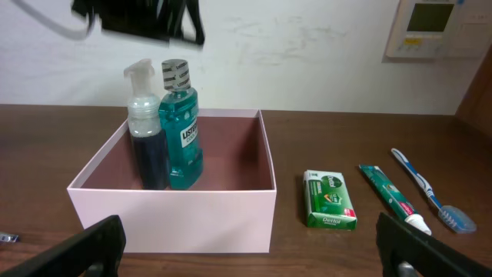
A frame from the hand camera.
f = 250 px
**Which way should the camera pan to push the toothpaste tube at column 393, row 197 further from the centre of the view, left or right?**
Left.

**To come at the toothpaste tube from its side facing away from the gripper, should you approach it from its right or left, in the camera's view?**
Right.

